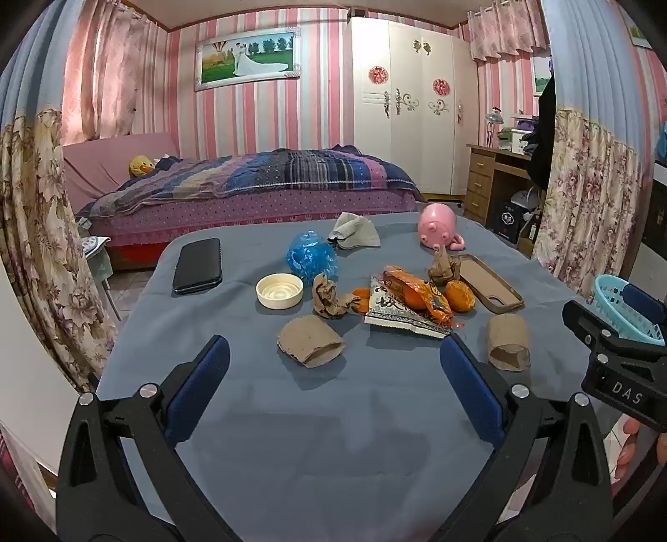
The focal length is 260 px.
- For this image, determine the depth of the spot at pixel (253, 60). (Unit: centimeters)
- approximately 227.6 cm
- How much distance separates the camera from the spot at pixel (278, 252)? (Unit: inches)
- approximately 17.0 in
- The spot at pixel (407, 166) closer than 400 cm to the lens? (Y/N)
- Y
